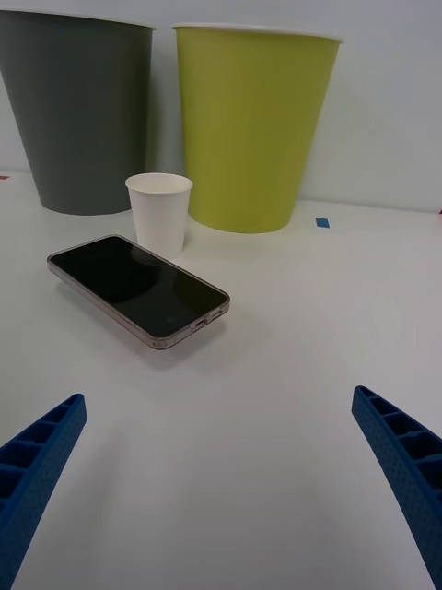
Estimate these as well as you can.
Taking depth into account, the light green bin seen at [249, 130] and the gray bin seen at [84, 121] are 20.3 centimeters apart.
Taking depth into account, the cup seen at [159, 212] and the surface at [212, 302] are 14.0 centimeters apart.
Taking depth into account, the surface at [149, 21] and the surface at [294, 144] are 29.1 centimeters apart.
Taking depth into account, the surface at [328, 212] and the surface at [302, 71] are 25.2 centimeters apart.
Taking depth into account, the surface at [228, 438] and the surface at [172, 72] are 53.5 centimeters apart.
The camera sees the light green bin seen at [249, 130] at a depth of 41.6 centimeters.
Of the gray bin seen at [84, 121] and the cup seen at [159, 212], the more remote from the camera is the gray bin.
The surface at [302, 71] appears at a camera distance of 38.4 centimeters.
